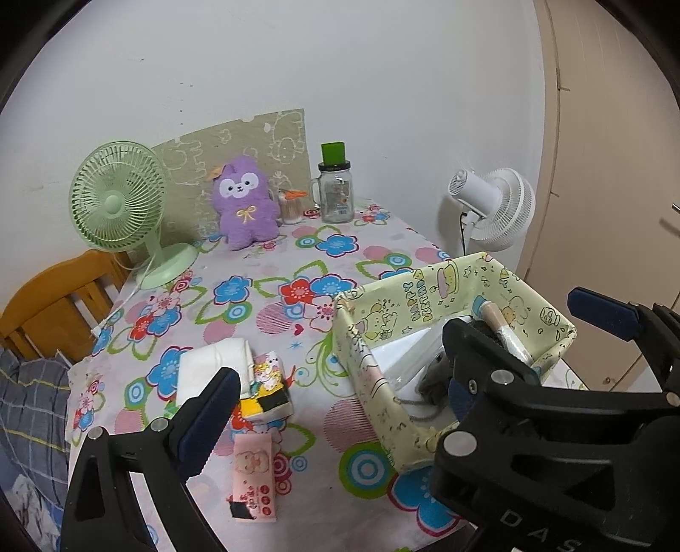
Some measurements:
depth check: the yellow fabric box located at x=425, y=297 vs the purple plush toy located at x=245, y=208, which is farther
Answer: the purple plush toy
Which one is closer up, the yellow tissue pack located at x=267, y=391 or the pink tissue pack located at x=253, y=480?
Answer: the pink tissue pack
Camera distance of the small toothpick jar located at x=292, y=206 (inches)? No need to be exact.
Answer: roughly 23 in
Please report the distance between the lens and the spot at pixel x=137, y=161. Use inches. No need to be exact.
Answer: roughly 12 in
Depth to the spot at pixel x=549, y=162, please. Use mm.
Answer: roughly 779 mm
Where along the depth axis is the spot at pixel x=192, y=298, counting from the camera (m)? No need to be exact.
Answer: roughly 0.42 m
